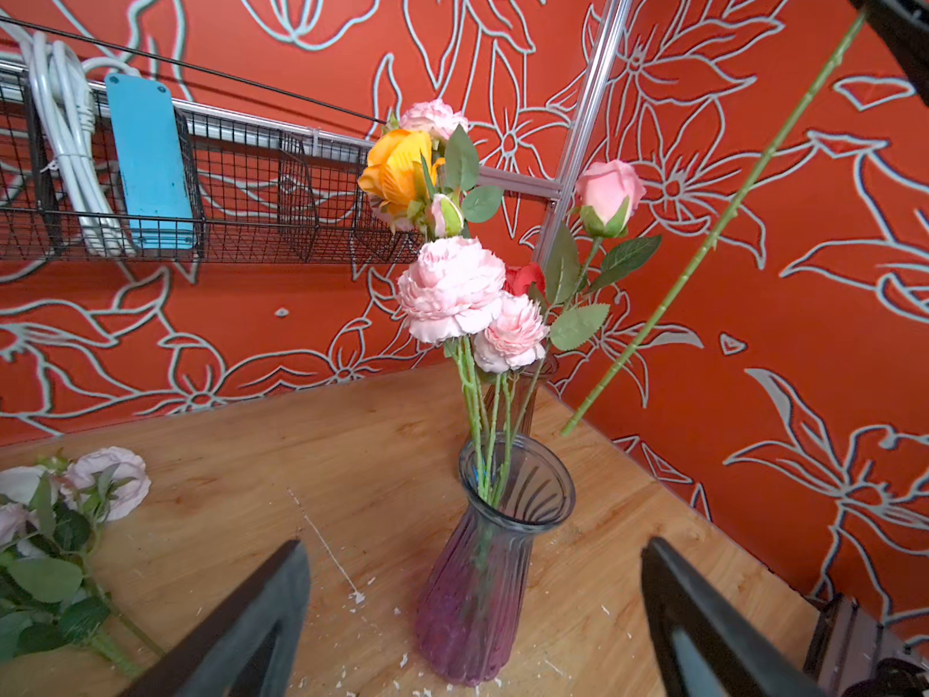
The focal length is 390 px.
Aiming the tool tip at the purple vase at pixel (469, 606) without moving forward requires 0.1 cm left and 26.6 cm down.
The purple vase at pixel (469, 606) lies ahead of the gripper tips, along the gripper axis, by 14.5 cm.
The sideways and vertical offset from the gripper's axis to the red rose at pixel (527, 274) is 5.7 cm right and 3.4 cm down.
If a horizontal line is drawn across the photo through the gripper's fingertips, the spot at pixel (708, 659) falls below it.
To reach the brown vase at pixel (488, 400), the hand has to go right.
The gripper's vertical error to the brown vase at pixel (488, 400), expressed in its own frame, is 12.8 cm down.
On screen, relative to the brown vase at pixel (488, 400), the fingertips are lower.
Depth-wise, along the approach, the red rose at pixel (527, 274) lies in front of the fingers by 30.7 cm.
